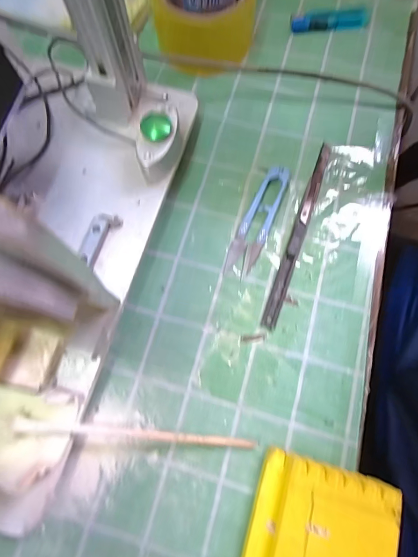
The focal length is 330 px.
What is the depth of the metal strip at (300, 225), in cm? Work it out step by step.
Edges: (327, 144), (266, 330)
Actual size ≈ 16.3 cm
Size in the image = √((327 - 266)² + (330 - 144)²) = 196 px
Distance from the camera = focal length × actual size / size in the image = 330 × 16.3 / 196 = 27.4 cm
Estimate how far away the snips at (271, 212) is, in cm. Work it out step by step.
Edges: (278, 167), (224, 273)
Actual size ≈ 9.9 cm
Size in the image = √((278 - 224)² + (273 - 167)²) = 119 px
Distance from the camera = focal length × actual size / size in the image = 330 × 9.9 / 119 = 27.5 cm
